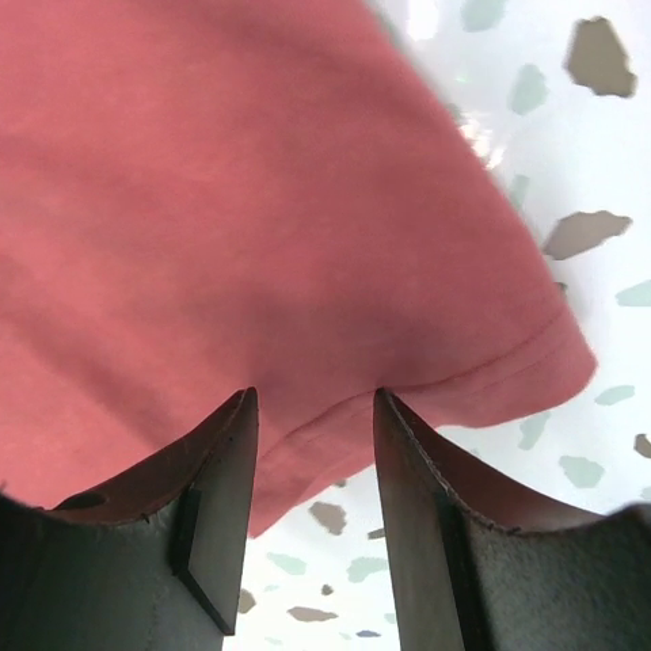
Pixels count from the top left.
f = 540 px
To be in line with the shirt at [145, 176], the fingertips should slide 0.040 metres to the left.
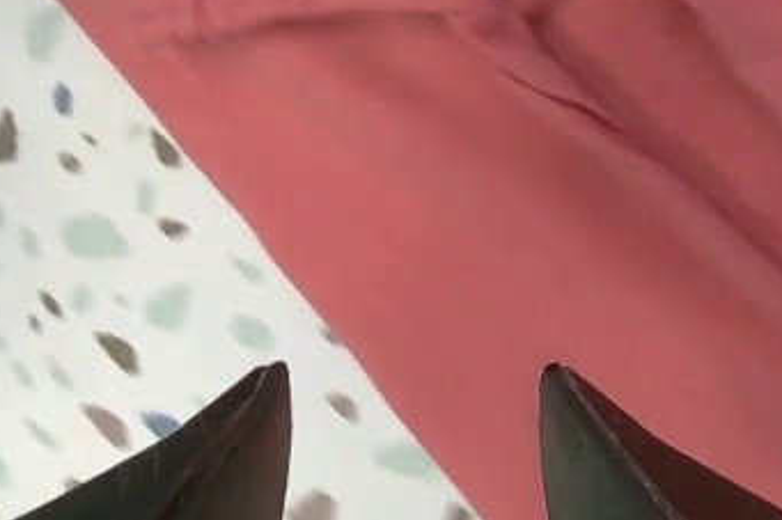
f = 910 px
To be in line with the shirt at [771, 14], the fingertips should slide 0.081 metres to the right.
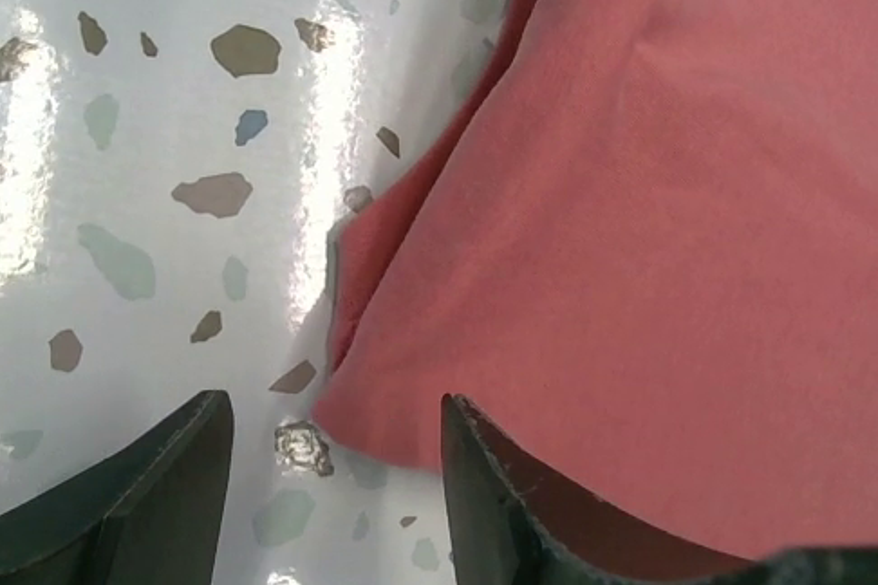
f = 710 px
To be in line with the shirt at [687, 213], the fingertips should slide 0.104 metres to the right.
